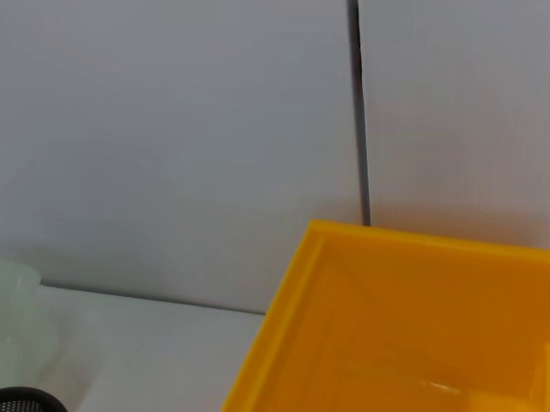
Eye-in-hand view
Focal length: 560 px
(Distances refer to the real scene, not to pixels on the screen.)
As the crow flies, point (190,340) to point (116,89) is 7.5 inches.
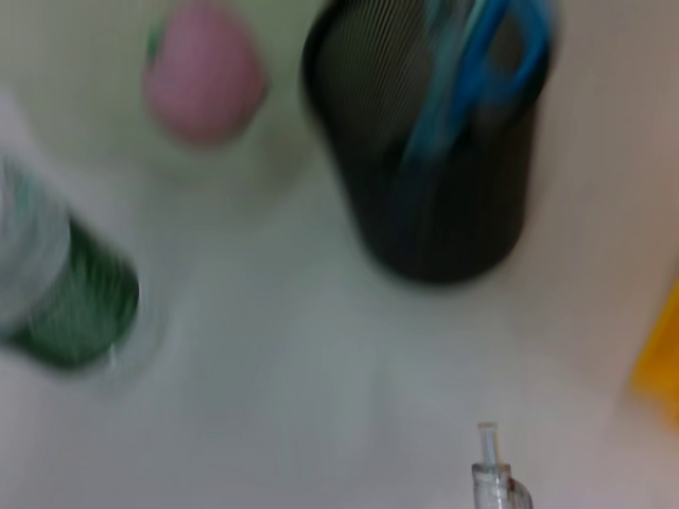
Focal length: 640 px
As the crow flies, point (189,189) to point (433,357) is 5.9 inches.
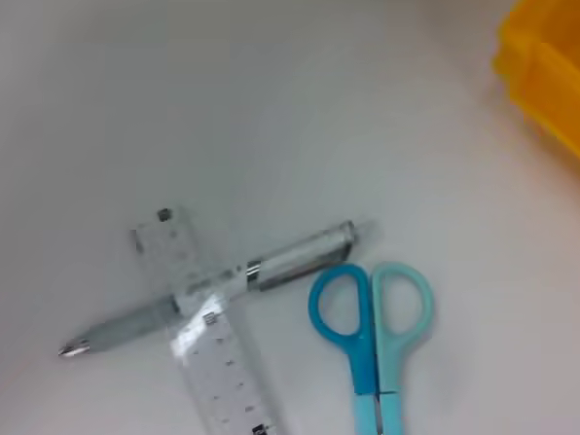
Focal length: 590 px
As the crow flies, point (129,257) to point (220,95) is 3.6 inches.
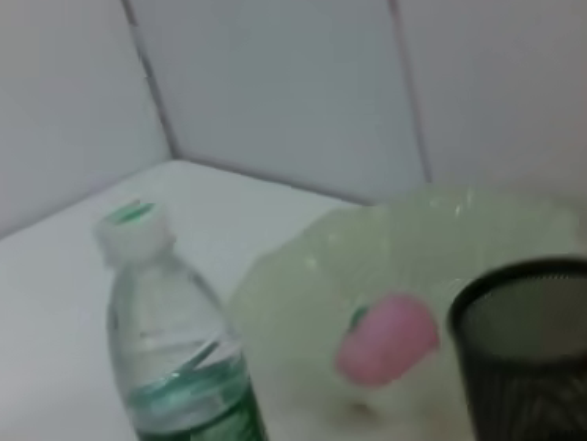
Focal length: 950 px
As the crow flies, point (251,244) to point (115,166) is 10.6 inches.
